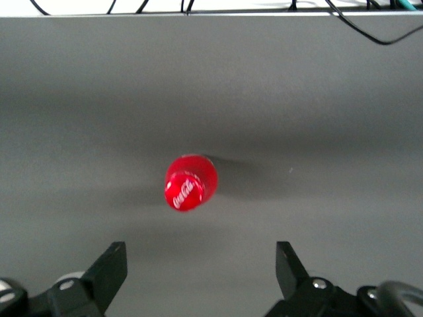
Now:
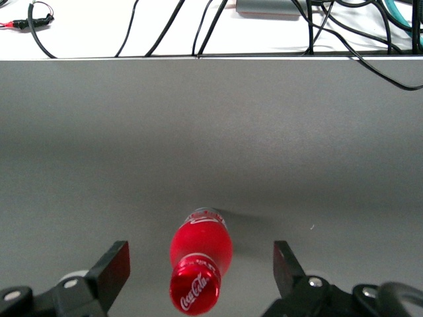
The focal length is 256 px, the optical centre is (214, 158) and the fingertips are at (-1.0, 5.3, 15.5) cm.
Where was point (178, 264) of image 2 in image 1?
[170, 178]
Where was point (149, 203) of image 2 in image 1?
[146, 150]
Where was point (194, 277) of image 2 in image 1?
[183, 182]
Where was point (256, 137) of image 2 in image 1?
[242, 89]
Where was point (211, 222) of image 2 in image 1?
[199, 157]
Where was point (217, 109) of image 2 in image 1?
[205, 64]
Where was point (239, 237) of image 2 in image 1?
[227, 179]
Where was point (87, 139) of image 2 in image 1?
[85, 93]
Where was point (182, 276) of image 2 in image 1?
[173, 183]
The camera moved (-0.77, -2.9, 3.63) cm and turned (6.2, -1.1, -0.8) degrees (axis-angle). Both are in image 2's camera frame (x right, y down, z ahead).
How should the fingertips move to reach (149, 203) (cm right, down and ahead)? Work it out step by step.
In image 1: (146, 150)
Lens distortion: small
Without the rotation = (146, 150) rotated by (-6.2, 1.1, 0.8) degrees = (151, 177)
Parallax in y = 177 - 203 = -26 px
Pixels from centre = 177 - 158 = 19 px
Depth = (focal length * move down - pixels from centre * move ahead) / parallax = (256 * (-2.9) - 19 * 3.63) / (-26) = (-742.4 - 68.97) / (-26) = -811.37 / (-26) = 31.2 cm
Right of the camera = (x - centre x) * depth / focal length = (149 - 214) * 31.2 / 256 = -7.9 cm
Down from the camera = (y - centre y) * depth / focal length = (203 - 158) * 31.2 / 256 = 5.5 cm
From the fingertips = (right, down, depth) - fingertips = (-7.9, 5.5, 31.2) - (-1.0, 5.3, 15.5) = (-6.9, 0.2, 15.7) cm
Would the fingertips close on that exact spot? no
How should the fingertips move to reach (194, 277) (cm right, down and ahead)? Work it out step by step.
In image 1: (183, 182)
Lens distortion: small
Without the rotation = (183, 182) rotated by (-6.2, 1.1, 0.8) degrees = (187, 210)
Parallax in y = 210 - 277 = -67 px
Pixels from centre = 210 - 158 = 52 px
Depth = (focal length * move down - pixels from centre * move ahead) / parallax = (256 * (-2.9) - 52 * 3.63) / (-67) = (-742.4 - 188.76) / (-67) = -931.16 / (-67) = 13.9 cm
Right of the camera = (x - centre x) * depth / focal length = (194 - 214) * 13.9 / 256 = -1.1 cm
Down from the camera = (y - centre y) * depth / focal length = (277 - 158) * 13.9 / 256 = 6.5 cm
From the fingertips = (right, down, depth) - fingertips = (-1.1, 6.5, 13.9) - (-1.0, 5.3, 15.5) = (-0.1, 1.2, -1.6) cm
Would the fingertips close on that exact spot? yes
